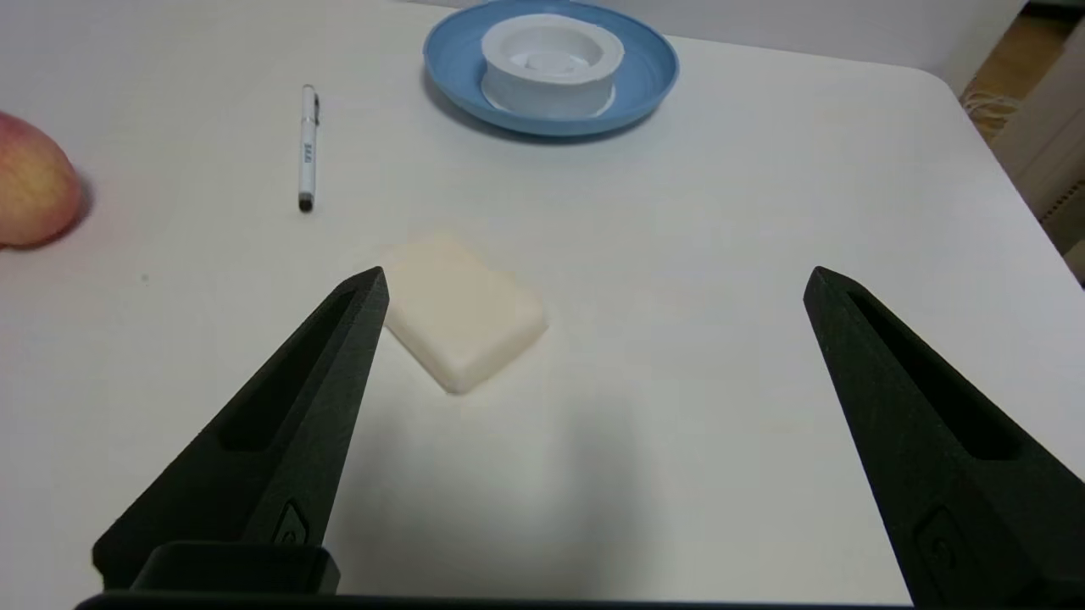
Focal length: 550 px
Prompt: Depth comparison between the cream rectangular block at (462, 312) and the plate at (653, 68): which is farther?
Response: plate

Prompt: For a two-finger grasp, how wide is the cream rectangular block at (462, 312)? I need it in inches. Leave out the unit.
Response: 2.2

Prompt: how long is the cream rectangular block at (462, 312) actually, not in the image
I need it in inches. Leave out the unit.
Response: 3.3

